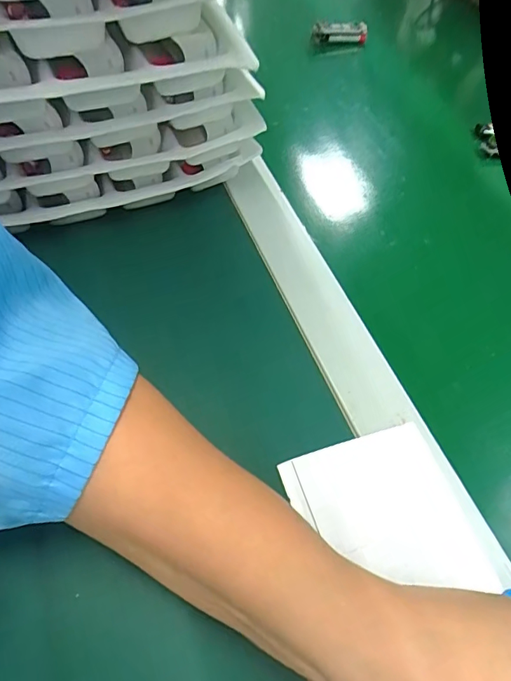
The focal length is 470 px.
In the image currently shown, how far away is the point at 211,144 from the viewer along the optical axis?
304 millimetres

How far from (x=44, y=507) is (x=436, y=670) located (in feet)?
0.465

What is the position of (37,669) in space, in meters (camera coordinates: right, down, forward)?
(-0.091, 0.137, 0.196)

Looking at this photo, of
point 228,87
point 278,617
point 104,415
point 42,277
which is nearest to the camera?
point 278,617

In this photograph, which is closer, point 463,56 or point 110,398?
point 110,398

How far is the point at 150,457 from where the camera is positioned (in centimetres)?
17.5

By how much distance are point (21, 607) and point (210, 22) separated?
0.296 meters

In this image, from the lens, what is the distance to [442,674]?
13.4 cm

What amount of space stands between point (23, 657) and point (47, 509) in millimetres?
74

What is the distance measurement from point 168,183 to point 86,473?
22.0 cm

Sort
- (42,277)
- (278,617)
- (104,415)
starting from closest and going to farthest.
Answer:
(278,617) < (104,415) < (42,277)

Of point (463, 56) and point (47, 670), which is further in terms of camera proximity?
point (463, 56)

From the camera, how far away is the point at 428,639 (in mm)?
139

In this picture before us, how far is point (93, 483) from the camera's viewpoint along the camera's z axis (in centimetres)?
17.2

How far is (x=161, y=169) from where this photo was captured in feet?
1.011

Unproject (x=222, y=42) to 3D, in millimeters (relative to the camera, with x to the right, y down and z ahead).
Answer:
(-18, -164, 258)

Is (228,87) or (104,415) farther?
(228,87)

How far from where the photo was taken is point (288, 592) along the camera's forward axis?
150 mm

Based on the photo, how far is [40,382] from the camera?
172 millimetres

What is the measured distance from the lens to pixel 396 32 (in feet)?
2.589

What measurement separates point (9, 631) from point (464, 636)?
182 mm

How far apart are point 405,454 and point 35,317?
196 mm

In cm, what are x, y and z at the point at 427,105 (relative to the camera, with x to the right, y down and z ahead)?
(26.3, -36.0, 71.8)
